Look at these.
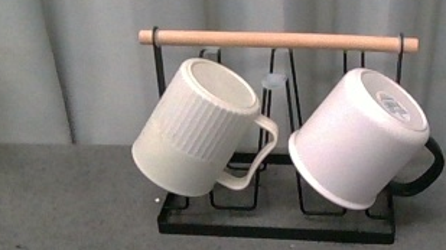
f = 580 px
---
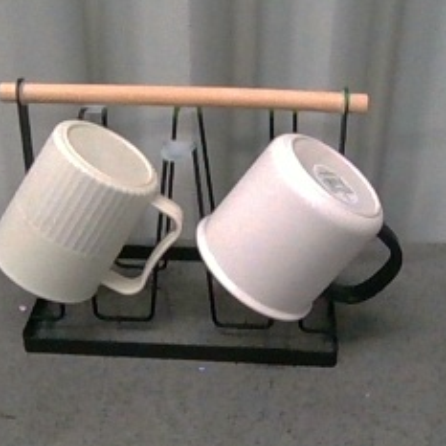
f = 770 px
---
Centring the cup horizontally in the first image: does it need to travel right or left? left
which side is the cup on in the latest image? right
